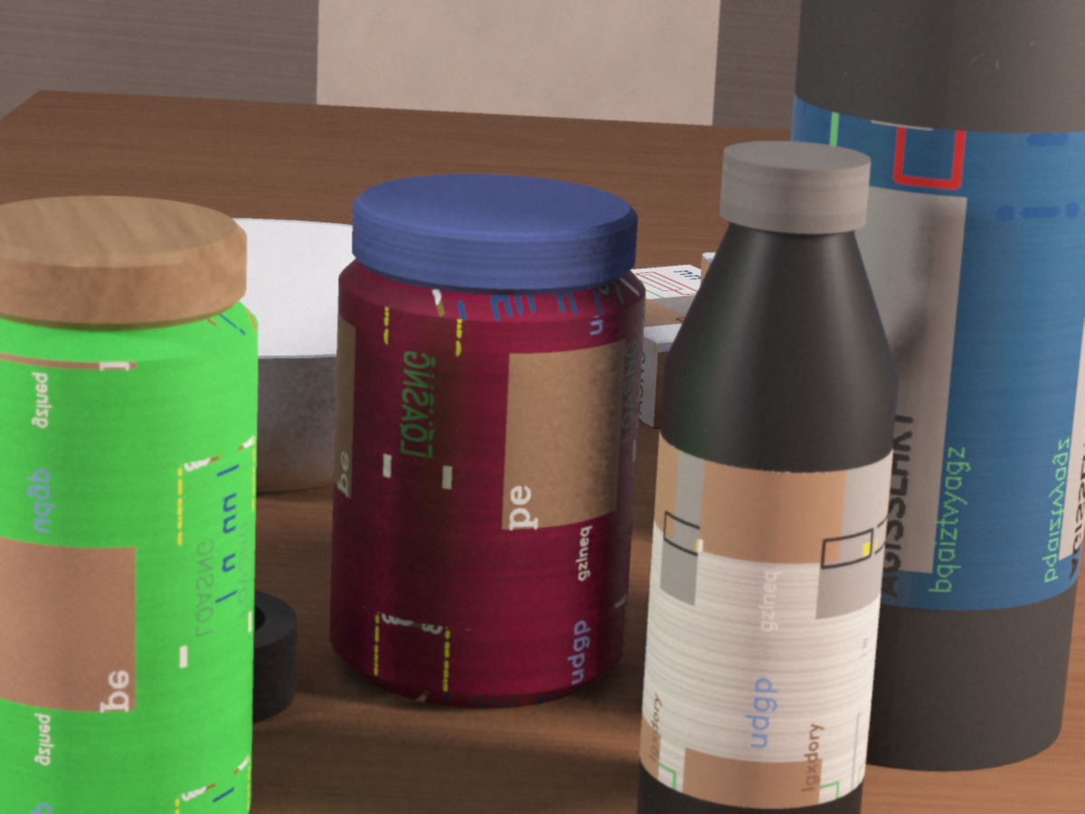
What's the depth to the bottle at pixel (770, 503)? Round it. The bottle at pixel (770, 503) has a depth from the camera of 54 cm.
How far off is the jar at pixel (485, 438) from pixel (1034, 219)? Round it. The vector from pixel (1034, 219) to the jar at pixel (485, 438) has a length of 13 cm.
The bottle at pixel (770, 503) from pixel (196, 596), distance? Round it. Measured in 3D, the distance from the bottle at pixel (770, 503) to pixel (196, 596) is 12 cm.
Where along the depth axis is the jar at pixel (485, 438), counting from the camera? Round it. The scene depth at the jar at pixel (485, 438) is 61 cm.
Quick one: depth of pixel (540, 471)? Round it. The z-distance from the camera to pixel (540, 471) is 62 cm.
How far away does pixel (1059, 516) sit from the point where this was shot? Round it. The camera is separated from pixel (1059, 516) by 61 cm.
